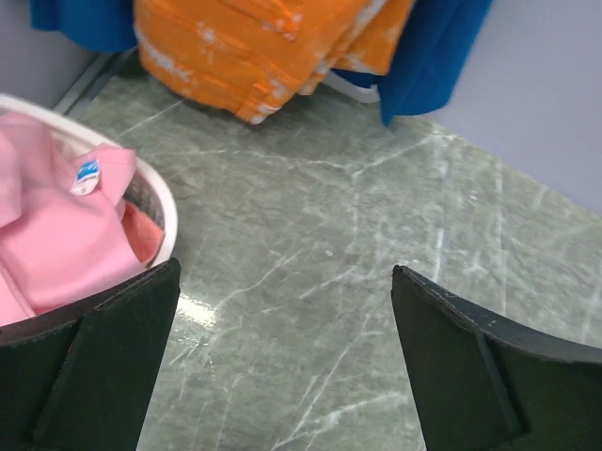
Suppose you trimmed away the left half of the picture. Would most of the pink cloth at (66, 251) remain?
(A) no (B) yes
A
Does the pink cloth at (66, 251) come before or after the image centre in a left-to-right scan?
(A) after (B) before
B
